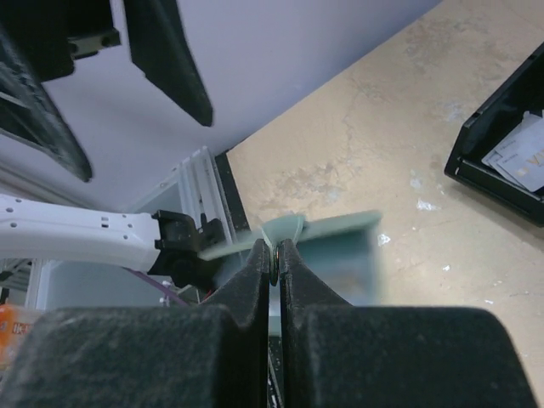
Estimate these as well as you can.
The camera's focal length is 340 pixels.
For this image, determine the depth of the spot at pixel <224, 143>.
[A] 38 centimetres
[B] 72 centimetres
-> [B] 72 centimetres
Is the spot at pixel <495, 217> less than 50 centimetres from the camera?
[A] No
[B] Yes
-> [B] Yes
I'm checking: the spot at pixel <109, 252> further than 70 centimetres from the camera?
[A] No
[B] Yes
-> [A] No
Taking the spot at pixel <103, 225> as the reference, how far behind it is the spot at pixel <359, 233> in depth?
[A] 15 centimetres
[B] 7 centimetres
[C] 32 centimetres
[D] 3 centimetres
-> [B] 7 centimetres
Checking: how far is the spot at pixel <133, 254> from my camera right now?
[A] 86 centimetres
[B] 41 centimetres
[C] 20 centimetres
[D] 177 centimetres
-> [B] 41 centimetres
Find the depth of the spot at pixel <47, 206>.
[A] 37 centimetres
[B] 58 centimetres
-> [A] 37 centimetres
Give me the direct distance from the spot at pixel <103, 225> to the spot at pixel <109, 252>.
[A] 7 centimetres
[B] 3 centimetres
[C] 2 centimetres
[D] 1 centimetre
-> [B] 3 centimetres
